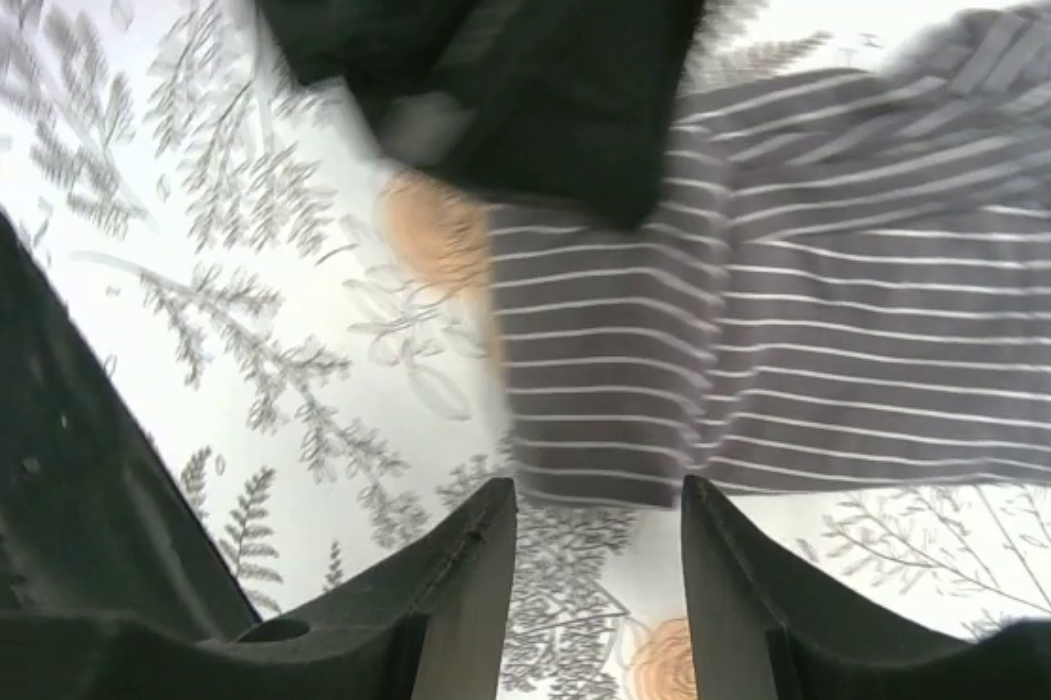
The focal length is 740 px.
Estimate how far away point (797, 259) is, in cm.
17.8
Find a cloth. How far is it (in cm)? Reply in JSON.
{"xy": [865, 293], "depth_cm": 17.8}
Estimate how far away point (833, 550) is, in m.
0.204
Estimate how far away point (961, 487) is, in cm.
19.8
